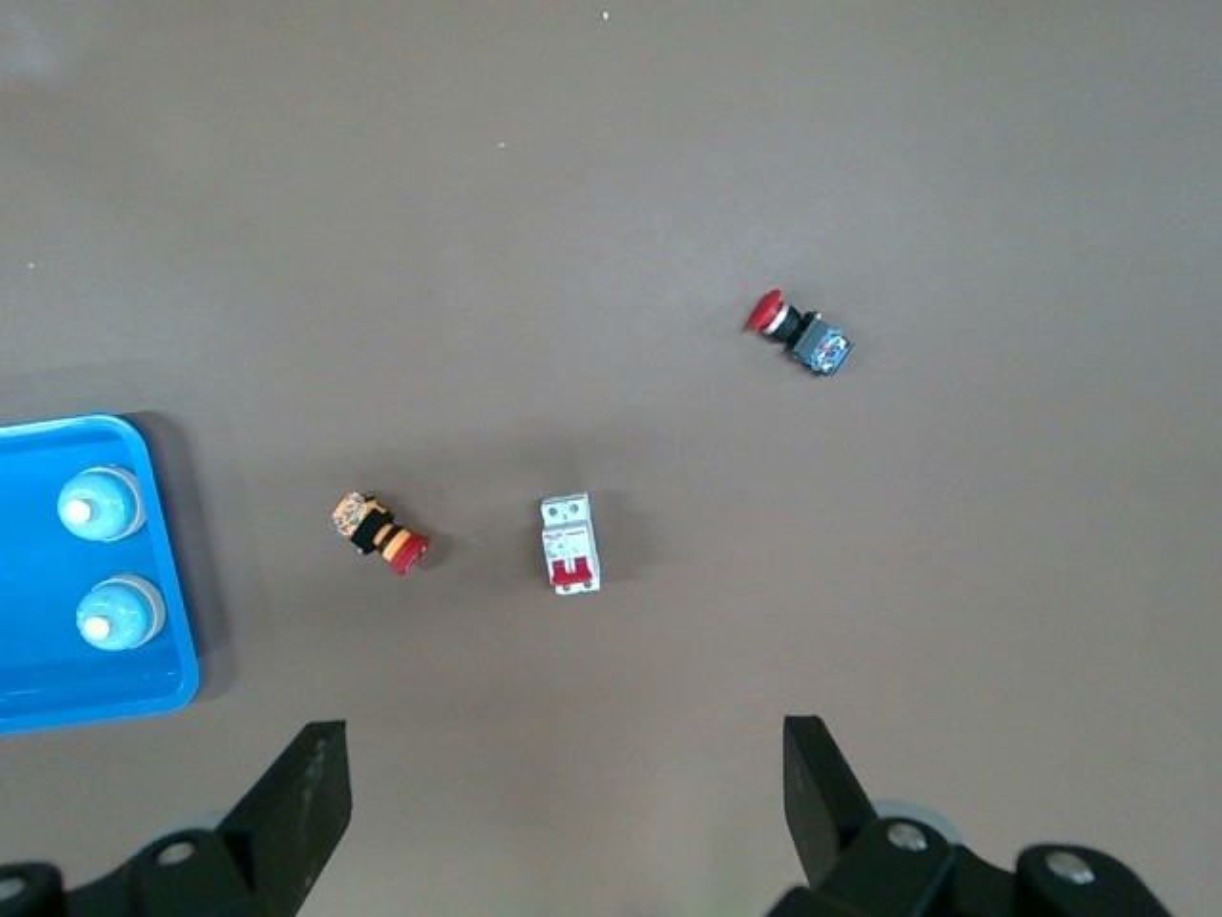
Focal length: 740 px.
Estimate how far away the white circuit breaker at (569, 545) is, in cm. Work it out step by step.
Real size ≈ 7.7 cm
Edges: (562, 497), (577, 593)
Size in pixels = √((577 − 562)² + (593 − 497)²) = 97 px
Distance from the camera = focal length × real size ÷ size in pixels = 740 × 7.7 ÷ 97 = 58.7 cm
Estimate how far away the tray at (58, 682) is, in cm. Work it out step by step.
Real size ≈ 26.3 cm
Edges: (62, 418), (102, 719)
Size in pixels = √((102 − 62)² + (719 − 418)²) = 304 px
Distance from the camera = focal length × real size ÷ size in pixels = 740 × 26.3 ÷ 304 = 64.0 cm
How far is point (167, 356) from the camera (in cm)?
62.1
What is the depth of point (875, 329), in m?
0.609
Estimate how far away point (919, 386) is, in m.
0.615
